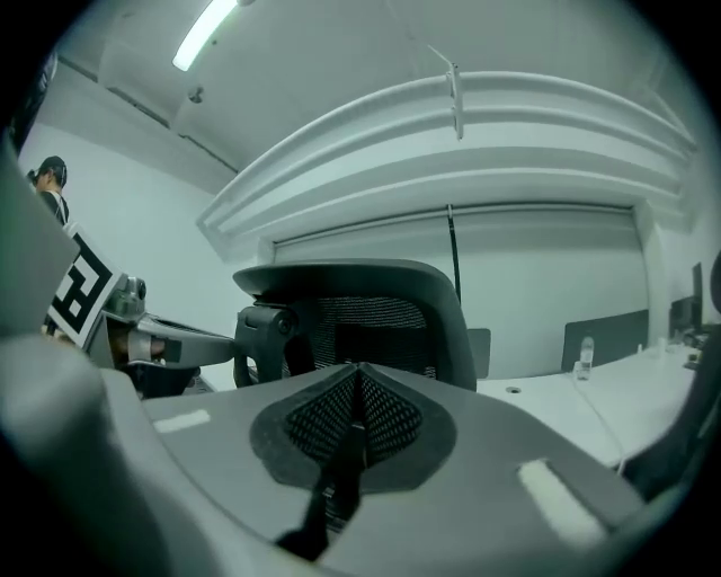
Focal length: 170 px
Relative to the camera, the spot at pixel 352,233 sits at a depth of 4 ft.
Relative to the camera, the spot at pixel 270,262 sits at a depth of 5 ft.
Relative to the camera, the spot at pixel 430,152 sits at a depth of 3 ft.
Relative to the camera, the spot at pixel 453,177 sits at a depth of 3 ft.
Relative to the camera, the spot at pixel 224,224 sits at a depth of 6 ft.
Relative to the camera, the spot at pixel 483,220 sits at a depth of 3 ft.
